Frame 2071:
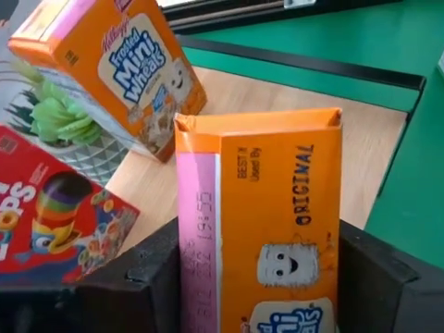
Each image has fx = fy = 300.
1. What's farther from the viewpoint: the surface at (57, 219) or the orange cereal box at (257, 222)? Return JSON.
{"result": "surface at (57, 219)"}
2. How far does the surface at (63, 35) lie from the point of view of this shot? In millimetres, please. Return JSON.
{"result_mm": 148}
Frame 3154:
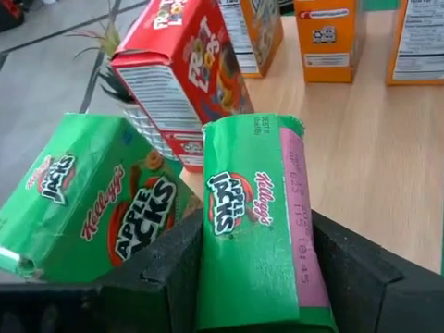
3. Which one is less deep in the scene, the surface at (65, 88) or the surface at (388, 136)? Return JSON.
{"result": "surface at (388, 136)"}
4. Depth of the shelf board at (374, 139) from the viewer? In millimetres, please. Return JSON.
{"result_mm": 224}
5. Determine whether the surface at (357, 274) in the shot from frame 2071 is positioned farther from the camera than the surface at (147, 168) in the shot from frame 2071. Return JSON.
{"result": false}
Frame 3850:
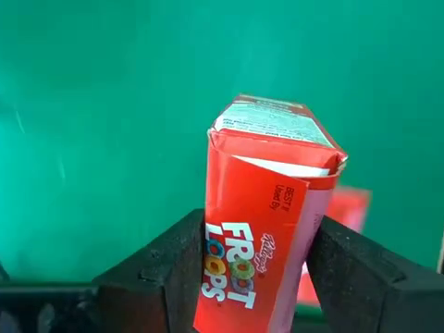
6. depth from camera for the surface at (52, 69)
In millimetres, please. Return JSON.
{"result_mm": 275}
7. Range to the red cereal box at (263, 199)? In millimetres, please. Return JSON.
{"result_mm": 80}
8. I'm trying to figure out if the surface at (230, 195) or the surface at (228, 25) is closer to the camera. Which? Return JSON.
{"result": "surface at (230, 195)"}
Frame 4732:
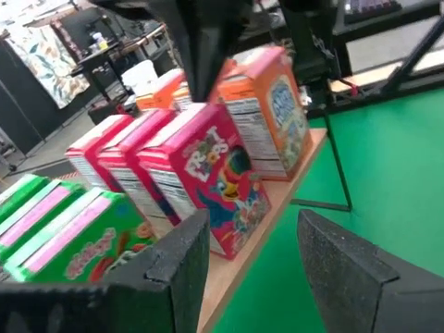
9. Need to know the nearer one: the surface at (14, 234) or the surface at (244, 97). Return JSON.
{"result": "surface at (14, 234)"}
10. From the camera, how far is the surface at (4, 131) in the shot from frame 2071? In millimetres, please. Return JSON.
{"result_mm": 136}
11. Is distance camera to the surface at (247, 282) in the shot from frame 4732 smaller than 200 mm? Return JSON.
{"result": false}
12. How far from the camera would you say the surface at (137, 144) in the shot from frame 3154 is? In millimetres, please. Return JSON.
{"result_mm": 145}
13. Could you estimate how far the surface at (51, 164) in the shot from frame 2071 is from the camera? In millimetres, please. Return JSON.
{"result_mm": 159}
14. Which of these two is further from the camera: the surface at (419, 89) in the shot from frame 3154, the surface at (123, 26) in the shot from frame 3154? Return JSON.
{"result": "surface at (123, 26) in the shot from frame 3154"}
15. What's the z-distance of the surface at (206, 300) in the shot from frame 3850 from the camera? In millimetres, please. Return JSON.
{"result_mm": 96}
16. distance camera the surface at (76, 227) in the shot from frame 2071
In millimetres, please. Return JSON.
{"result_mm": 182}
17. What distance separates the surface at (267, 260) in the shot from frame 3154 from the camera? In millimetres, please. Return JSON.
{"result_mm": 77}
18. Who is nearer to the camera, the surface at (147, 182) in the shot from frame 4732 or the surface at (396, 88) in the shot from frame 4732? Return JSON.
{"result": "surface at (147, 182) in the shot from frame 4732"}
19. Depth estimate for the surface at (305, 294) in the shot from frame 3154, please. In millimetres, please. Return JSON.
{"result_mm": 74}
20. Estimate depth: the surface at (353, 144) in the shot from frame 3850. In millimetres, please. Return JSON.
{"result_mm": 289}
